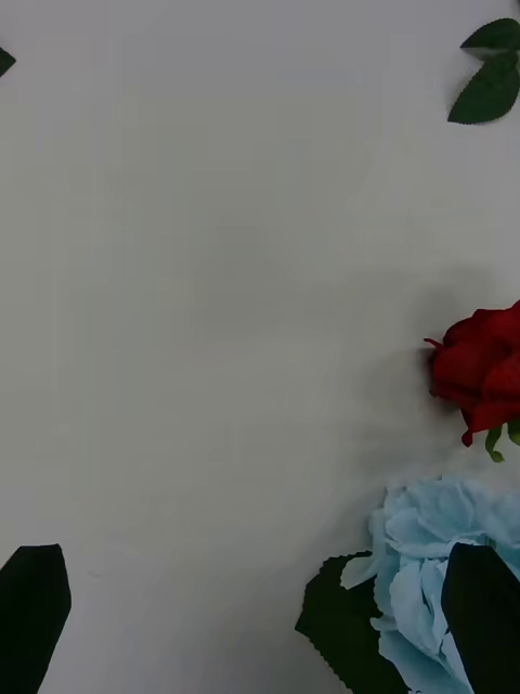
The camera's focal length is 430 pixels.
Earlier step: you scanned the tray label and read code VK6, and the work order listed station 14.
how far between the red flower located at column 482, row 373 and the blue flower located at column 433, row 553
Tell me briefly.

They're about 9.8cm apart.

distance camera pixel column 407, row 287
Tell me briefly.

About 29.7cm from the camera.

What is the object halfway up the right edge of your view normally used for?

It is normally used for decoration.

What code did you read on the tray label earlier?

The code I read on the tray label was VK6.

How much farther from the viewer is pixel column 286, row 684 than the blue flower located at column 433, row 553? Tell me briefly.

4.5cm more distance.

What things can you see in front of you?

Red flower, light blue flower, green leaves

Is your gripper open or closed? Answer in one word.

Open

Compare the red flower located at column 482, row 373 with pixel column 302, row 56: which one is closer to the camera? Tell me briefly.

The red flower located at column 482, row 373 is closer to the camera.

